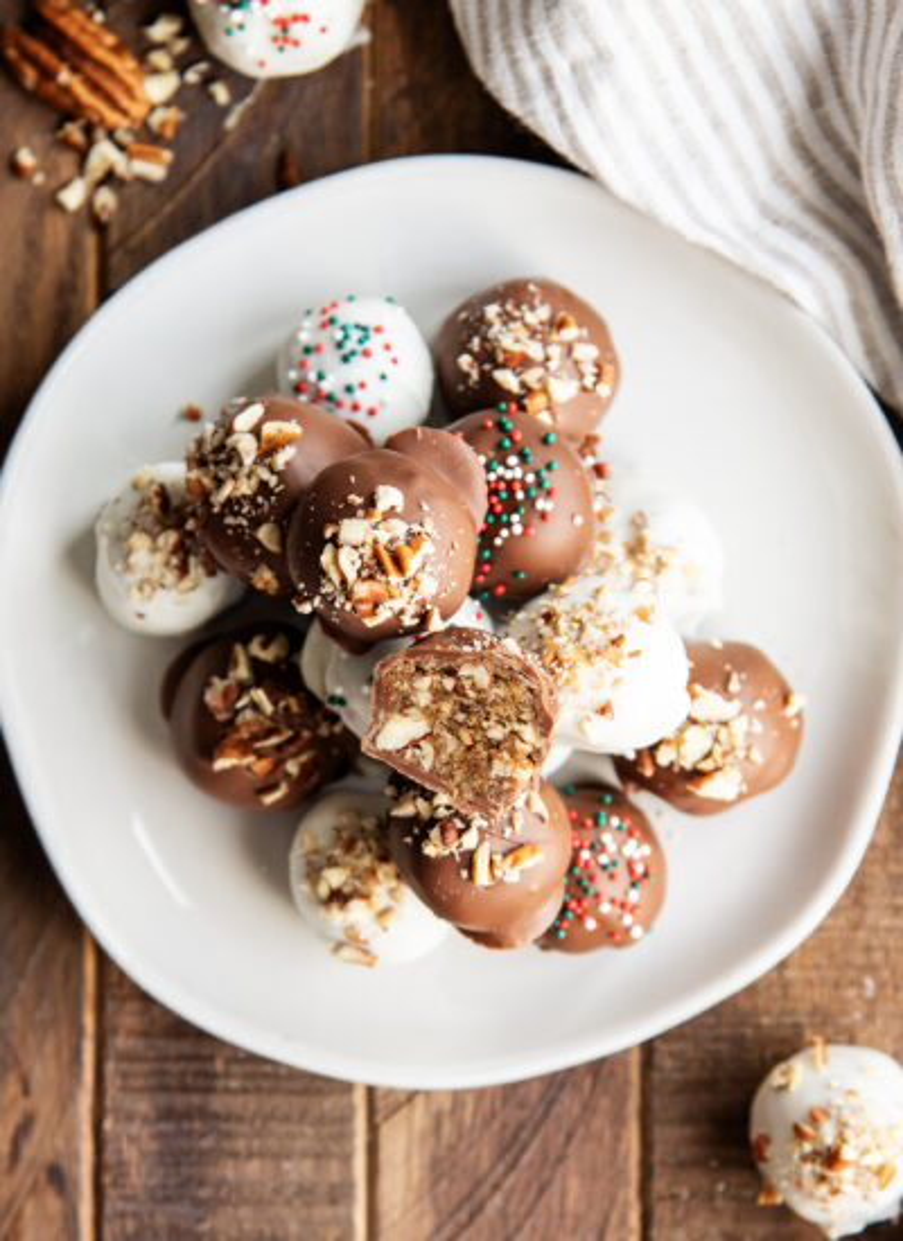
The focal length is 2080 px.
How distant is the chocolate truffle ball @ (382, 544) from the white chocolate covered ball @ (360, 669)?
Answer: 1.8 in.
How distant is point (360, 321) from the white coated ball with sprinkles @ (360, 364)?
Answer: 0.5 in.
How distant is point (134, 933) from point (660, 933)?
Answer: 4.9 in.
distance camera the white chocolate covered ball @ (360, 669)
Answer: 16.8 in.
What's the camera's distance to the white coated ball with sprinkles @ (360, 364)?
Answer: 17.9 in.
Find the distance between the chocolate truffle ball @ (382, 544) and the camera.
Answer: 15.2 in.
